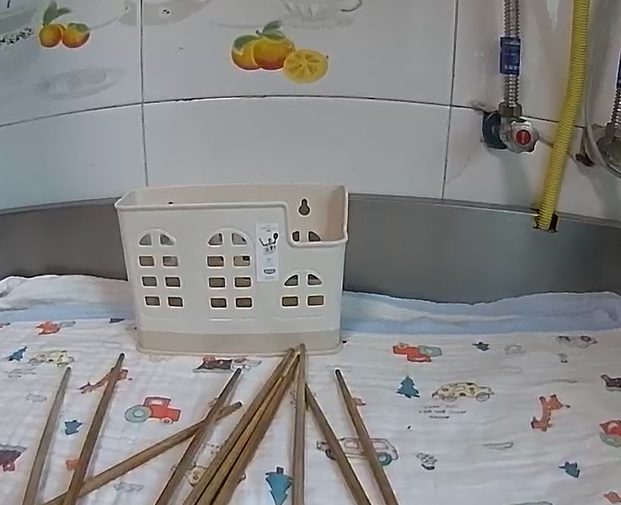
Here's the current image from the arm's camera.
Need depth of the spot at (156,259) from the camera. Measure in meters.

About 0.432 m

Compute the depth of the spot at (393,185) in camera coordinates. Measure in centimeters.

About 57.3 cm

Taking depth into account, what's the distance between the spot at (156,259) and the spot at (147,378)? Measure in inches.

About 4.1 in

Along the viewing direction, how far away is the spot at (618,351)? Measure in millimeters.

About 483 mm

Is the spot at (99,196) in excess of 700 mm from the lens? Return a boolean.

False

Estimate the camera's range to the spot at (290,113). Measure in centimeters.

About 54.8 cm

